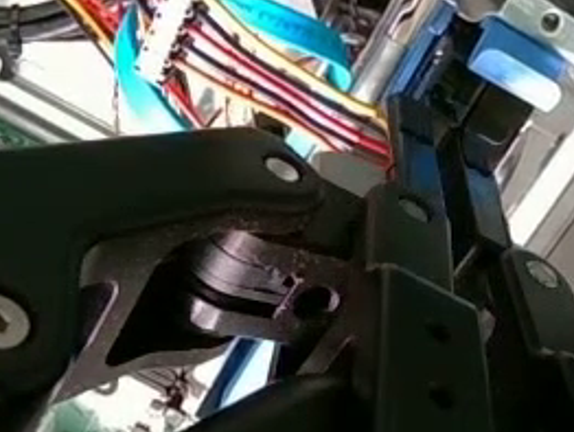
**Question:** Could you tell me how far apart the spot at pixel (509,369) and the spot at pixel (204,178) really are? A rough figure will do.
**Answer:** 5 centimetres

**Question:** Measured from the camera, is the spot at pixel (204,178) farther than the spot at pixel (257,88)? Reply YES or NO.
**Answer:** NO

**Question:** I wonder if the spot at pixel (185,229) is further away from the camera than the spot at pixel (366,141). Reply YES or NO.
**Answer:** NO

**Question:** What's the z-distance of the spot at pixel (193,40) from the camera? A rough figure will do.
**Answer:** 16 centimetres

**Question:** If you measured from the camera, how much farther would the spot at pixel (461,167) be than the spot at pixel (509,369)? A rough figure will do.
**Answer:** 4 centimetres

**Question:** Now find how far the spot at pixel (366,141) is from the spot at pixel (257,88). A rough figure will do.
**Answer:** 2 centimetres

